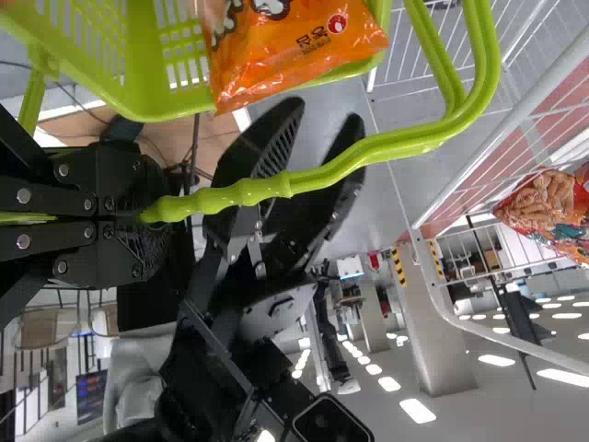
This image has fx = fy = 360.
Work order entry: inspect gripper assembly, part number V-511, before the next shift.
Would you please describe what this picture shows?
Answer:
A wrist-camera view shows black gripper parts near the handle of a lime-green basket holding an orange snack package, with white wire racks, another colourful package and a brightly lit indoor space around it.
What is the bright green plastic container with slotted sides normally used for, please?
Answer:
It is a basket, normally used for holding and carrying items such as shopping.
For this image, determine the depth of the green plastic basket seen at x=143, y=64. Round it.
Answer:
35 centimetres.
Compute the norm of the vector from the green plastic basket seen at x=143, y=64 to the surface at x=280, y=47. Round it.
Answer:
17 centimetres.
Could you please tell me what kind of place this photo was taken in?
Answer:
It appears to be a large indoor space with a pale floor or ceiling, rows of bright lights and robotic equipment.
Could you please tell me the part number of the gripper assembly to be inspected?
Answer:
The part number given in the work order is V-511.
